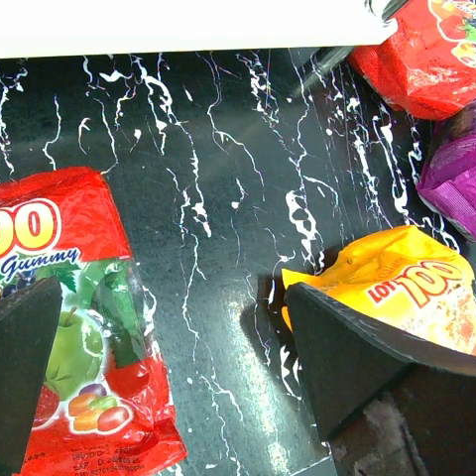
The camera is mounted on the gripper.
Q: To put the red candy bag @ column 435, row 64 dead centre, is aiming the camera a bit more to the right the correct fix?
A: yes
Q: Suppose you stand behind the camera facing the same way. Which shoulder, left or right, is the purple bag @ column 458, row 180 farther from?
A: left
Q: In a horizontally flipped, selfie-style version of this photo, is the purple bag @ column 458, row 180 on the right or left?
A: left
